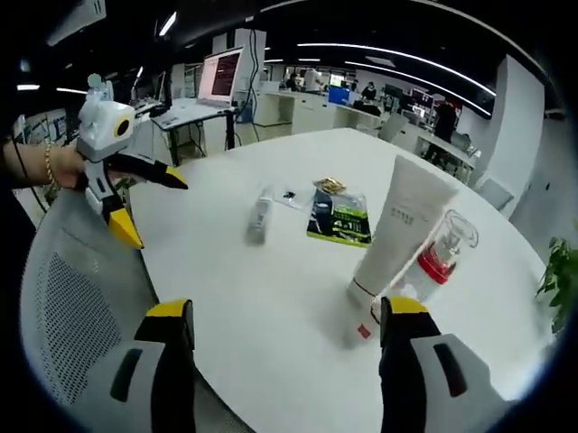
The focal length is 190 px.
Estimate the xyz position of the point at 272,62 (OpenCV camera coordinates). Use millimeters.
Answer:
(-416, -4559, 4264)

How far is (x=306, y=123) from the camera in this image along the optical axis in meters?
2.704

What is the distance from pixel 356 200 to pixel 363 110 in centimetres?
243.4

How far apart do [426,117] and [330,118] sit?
3.229 m

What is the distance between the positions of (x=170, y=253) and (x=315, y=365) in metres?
0.270

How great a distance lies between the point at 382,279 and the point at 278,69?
20.099 ft

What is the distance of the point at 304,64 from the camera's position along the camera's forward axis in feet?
14.407

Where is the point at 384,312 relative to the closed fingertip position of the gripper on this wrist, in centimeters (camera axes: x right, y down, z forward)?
(4.6, 0.1, -3.6)

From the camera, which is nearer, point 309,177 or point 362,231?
point 362,231

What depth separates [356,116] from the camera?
2.514 metres

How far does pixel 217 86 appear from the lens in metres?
0.586

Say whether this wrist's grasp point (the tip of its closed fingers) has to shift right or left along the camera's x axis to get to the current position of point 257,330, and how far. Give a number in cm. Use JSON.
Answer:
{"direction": "left", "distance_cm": 4.5}

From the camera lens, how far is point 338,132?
0.931m

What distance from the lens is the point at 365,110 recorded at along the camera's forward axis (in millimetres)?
2154

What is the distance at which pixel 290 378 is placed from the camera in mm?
152

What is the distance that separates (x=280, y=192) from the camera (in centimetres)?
42.4

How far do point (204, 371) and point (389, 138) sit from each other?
2165 mm

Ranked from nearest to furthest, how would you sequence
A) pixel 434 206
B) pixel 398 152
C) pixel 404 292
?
pixel 434 206
pixel 404 292
pixel 398 152

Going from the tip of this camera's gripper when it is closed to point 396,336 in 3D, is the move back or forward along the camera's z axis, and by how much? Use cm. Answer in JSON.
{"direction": "back", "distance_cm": 6.4}

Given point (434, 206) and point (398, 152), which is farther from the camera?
point (398, 152)

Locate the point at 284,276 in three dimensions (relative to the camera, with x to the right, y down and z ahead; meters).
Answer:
(-0.003, 0.084, 0.261)

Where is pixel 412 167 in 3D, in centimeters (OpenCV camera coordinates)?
(10.4, -4.1, 12.9)

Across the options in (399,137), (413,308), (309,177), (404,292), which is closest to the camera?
(413,308)

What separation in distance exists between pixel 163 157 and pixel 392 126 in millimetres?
2367

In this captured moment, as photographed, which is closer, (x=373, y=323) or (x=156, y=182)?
(x=373, y=323)

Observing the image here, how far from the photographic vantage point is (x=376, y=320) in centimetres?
13.6

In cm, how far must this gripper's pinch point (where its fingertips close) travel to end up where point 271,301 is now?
11.8
